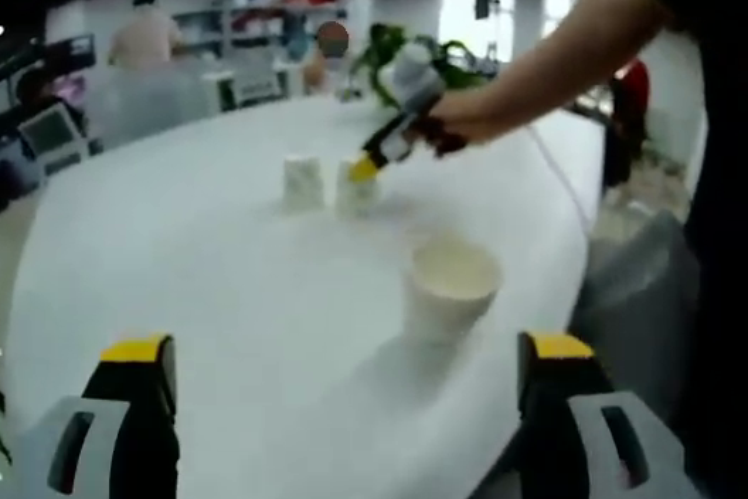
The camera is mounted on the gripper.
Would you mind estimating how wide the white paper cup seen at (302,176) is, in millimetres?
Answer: about 58 millimetres
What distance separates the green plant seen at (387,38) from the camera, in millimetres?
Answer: about 764 millimetres
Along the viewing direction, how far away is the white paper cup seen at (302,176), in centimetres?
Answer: about 43.6 centimetres
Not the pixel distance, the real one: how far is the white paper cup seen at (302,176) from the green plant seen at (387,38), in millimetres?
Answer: about 584 millimetres
